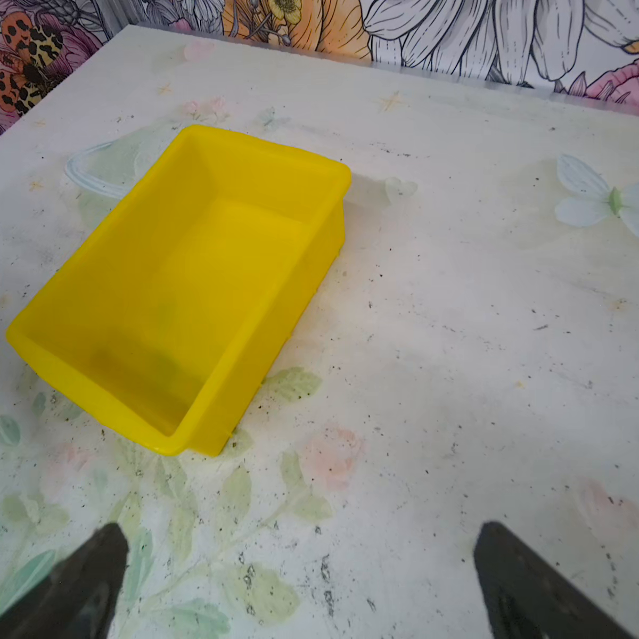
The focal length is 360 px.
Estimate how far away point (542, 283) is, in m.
0.298
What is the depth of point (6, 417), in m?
0.329
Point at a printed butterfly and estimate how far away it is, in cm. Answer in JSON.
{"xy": [21, 87], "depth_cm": 59.3}
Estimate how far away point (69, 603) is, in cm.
7.0
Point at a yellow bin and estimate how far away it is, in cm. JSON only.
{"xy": [160, 322], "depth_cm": 34.0}
